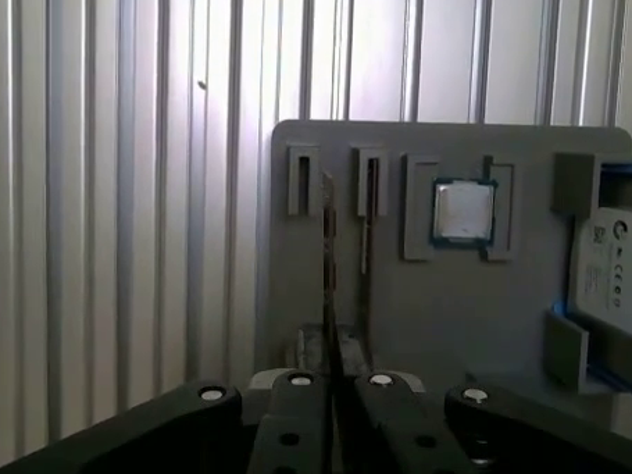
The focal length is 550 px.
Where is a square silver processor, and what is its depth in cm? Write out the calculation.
Pixel: (464, 202)
Opposite edges: (462, 241), (464, 180)
Size in the image = sqrt((464 - 462)**2 + (241 - 180)**2) = 61 px
Real size ~ 3.3 cm
Distance = focal length * real size / size in the image = 550 * 3.3 / 61 = 29.8 cm
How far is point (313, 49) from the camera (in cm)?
30.5
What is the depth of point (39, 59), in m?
0.299
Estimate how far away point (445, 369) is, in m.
0.315
